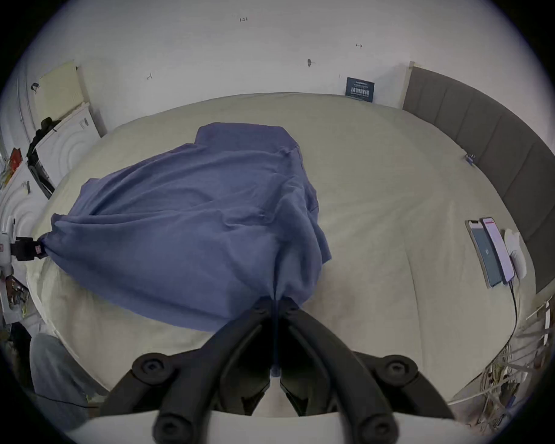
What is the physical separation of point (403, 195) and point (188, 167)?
0.367 meters

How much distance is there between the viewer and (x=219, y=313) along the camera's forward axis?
0.150 metres

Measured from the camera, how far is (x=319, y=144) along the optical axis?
333 mm

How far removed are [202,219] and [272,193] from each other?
0.096 meters

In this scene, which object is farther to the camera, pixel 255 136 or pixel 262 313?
pixel 255 136

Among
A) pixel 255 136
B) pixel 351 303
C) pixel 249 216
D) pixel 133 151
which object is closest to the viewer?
pixel 351 303

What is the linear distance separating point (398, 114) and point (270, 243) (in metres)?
0.858

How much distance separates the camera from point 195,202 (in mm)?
221

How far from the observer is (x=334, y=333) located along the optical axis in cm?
13.8

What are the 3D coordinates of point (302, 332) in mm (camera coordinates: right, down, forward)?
(11, 50, 67)

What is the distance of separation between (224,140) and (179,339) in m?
0.325

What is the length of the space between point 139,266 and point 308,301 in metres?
0.199

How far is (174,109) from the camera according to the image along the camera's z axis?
2.425ft

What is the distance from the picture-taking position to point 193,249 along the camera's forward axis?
0.586 feet

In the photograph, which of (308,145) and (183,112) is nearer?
(308,145)

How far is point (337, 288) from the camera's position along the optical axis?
164 mm

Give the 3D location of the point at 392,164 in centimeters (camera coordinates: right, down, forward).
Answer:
(23.5, -11.7, 29.0)

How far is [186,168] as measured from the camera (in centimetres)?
25.7

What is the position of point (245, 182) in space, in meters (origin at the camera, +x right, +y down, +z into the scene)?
(-0.047, -0.058, 0.244)

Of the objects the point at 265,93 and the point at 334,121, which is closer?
the point at 334,121

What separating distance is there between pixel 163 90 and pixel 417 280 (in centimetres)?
138.1

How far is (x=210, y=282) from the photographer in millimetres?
163

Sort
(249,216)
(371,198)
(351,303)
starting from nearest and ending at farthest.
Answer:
(351,303)
(249,216)
(371,198)
